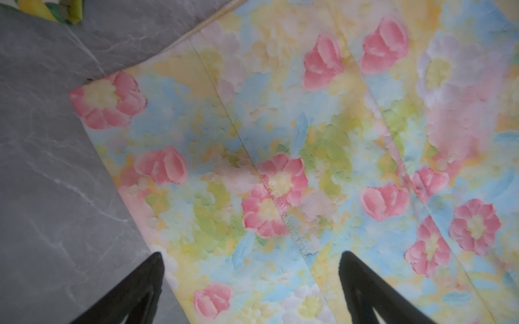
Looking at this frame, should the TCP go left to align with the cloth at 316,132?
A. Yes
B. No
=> B
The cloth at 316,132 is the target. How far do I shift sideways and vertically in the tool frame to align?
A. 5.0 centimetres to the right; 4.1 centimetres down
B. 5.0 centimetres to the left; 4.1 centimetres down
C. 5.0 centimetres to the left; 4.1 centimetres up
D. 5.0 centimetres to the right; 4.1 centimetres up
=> D
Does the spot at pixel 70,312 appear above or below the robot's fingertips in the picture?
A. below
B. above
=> A
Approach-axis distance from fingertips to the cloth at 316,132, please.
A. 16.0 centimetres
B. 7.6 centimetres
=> B
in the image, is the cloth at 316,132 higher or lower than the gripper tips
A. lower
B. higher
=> B
